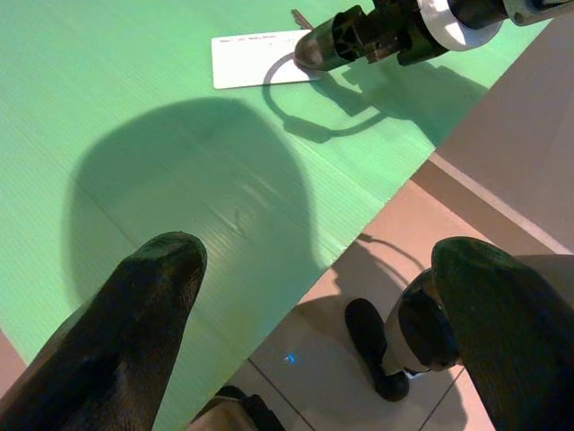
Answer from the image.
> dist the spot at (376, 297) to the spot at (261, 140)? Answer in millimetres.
578 mm or so.
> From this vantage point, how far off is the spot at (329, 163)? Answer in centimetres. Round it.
Roughly 25 cm from the viewpoint.
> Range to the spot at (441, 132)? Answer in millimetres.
Estimated at 260 mm.
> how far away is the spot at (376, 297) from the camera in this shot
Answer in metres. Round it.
The camera is 0.76 m from the spot at (376, 297).
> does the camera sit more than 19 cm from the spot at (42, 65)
yes
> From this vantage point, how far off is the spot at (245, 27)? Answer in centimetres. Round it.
The camera is 31 cm from the spot at (245, 27).
